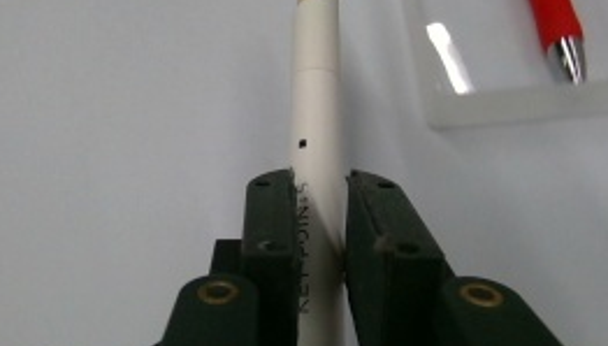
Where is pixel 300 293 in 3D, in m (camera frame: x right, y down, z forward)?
(-0.001, 0.021, 0.088)

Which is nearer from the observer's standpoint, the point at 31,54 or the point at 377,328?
the point at 377,328

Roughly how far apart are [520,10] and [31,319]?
18.4cm

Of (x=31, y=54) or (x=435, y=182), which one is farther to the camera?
(x=31, y=54)

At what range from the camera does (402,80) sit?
0.167 meters

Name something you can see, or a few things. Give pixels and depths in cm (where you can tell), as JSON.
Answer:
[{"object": "white pen", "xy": [316, 128], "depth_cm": 9.9}, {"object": "clear plastic case", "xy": [520, 94]}]

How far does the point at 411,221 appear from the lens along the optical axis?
0.261 feet

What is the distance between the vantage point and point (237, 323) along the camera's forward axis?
6.2cm

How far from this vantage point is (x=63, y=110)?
0.169 metres

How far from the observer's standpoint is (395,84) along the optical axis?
0.544 ft

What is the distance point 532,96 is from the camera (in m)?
0.162

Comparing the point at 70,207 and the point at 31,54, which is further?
the point at 31,54

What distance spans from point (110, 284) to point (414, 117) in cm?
10.5

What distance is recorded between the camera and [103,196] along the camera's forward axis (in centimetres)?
15.5

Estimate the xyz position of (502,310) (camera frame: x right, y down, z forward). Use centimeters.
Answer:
(2.5, 1.7, 6.5)

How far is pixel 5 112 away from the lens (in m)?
0.170

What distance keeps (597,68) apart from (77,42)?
0.177 m

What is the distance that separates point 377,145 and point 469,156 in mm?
27
